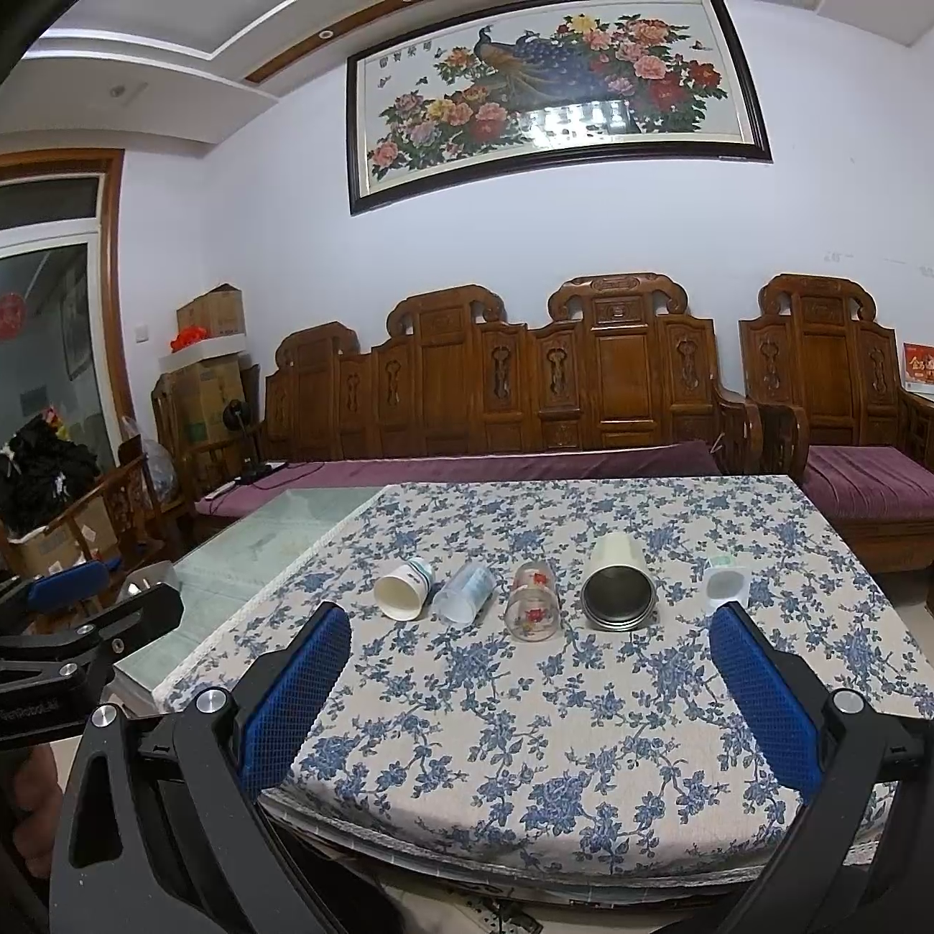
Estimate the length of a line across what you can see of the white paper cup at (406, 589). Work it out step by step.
Actual span ≈ 6.5 cm
Edges: (393, 571), (421, 611)
Span in the image = √((421 − 393)² + (611 − 571)²) = 49 px
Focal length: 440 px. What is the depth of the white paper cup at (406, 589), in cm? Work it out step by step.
Depth = focal length × actual span / span in the image = 440 × 6.5 / 49 = 58.4 cm
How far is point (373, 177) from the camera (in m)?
1.560
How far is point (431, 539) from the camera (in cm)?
80.1
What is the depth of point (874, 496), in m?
0.911
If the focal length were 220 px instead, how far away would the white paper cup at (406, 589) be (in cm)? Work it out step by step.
Depth = focal length × actual span / span in the image = 220 × 6.5 / 49 = 29.2 cm
